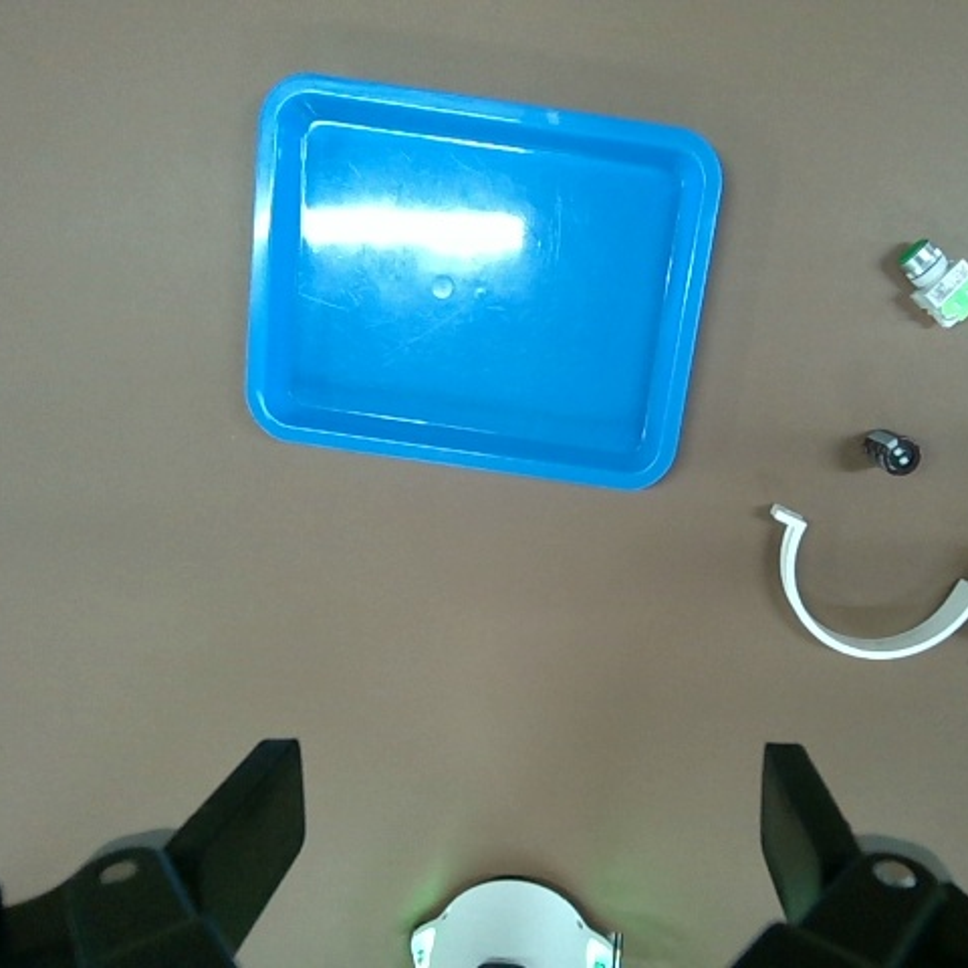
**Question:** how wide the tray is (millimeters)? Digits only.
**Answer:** 334

